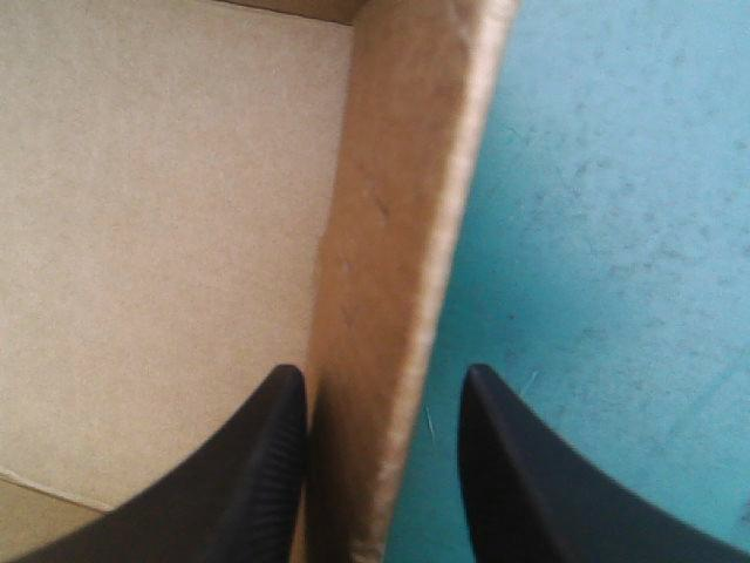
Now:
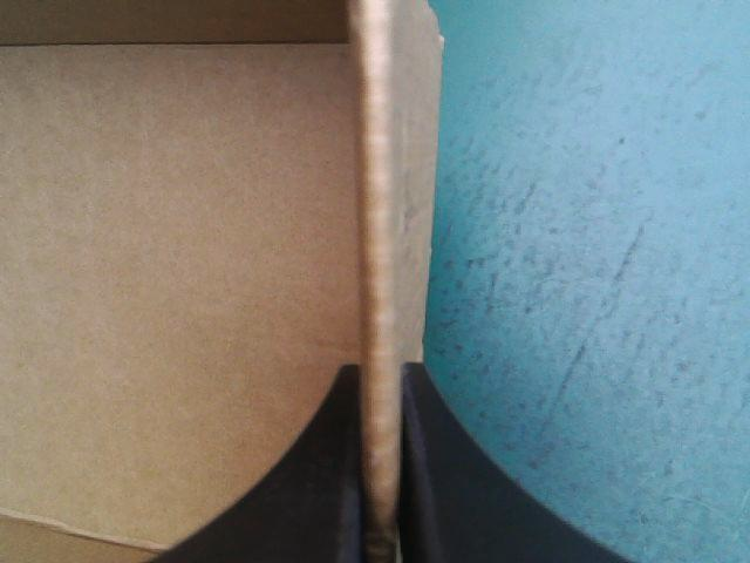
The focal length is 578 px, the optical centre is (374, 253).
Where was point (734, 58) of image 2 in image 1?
out of view
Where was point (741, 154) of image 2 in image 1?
out of view
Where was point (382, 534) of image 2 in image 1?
on the gripper
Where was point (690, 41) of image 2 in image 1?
out of view
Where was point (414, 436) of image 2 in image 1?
on the gripper
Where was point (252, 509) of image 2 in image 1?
on the gripper
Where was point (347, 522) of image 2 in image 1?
on the gripper
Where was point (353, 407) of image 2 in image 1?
on the gripper
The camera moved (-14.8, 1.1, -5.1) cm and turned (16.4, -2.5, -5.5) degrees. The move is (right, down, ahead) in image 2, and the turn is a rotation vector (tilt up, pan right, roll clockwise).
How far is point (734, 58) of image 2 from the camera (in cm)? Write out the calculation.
In image 1: out of view, so can't triangulate
Depth by eye ≈ 24.3 cm
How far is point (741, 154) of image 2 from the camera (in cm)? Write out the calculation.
In image 1: out of view, so can't triangulate
Depth by eye ≈ 23.6 cm
